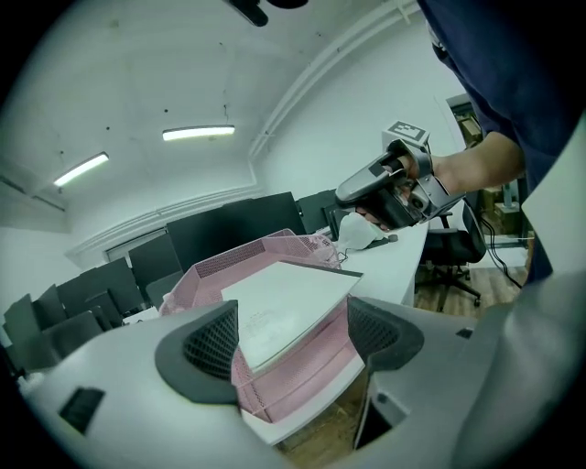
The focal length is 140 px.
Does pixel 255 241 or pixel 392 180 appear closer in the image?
pixel 392 180

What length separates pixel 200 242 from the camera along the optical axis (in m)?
0.42

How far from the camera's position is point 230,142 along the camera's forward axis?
8.856 feet

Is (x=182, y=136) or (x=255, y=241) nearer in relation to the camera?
(x=255, y=241)

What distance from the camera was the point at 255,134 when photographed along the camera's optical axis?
2789 millimetres

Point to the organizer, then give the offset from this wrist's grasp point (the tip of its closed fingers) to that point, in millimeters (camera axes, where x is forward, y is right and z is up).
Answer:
(215, 267), offset (271, -245, -46)

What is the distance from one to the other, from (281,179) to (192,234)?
2.92 m

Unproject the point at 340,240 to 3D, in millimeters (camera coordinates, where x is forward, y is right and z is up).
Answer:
(810, 280, -38)

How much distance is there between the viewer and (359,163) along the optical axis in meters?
1.71

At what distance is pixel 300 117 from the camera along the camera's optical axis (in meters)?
2.08

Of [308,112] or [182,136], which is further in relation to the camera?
[308,112]

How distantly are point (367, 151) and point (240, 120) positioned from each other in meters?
2.50

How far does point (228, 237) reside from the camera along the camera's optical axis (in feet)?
1.55

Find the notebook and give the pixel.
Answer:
(285, 297)

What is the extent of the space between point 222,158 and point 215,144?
38.2cm

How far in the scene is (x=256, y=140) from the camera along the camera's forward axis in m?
2.55

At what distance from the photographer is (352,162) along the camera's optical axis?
1.79m

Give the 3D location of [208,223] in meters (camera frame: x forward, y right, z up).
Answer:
(0.441, -0.301, 0.039)

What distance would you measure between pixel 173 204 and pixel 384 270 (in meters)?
3.33
